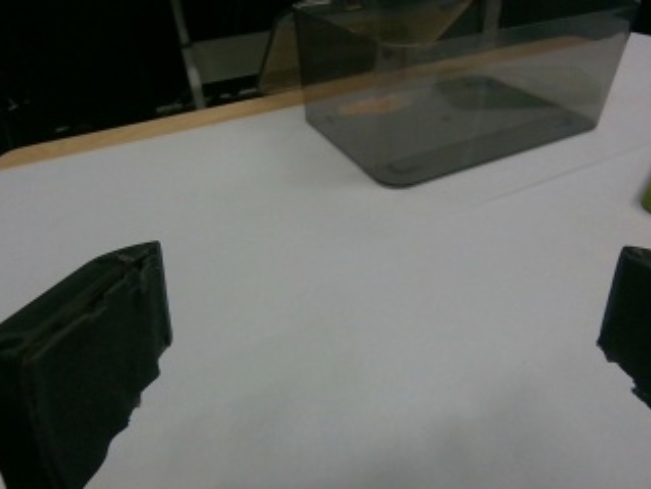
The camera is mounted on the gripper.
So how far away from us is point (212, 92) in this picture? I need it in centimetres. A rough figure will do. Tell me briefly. From where the picture was taken, point (212, 92) is about 166cm away.
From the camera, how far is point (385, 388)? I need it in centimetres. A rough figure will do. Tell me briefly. Point (385, 388) sits 19cm from the camera.
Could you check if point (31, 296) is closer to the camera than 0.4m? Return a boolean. true
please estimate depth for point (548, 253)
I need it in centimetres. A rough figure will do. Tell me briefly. Point (548, 253) has a depth from the camera of 25cm.
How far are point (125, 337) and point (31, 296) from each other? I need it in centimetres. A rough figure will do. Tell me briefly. Between point (125, 337) and point (31, 296), the distance is 22cm.
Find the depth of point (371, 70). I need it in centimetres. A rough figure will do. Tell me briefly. The depth of point (371, 70) is 28cm.
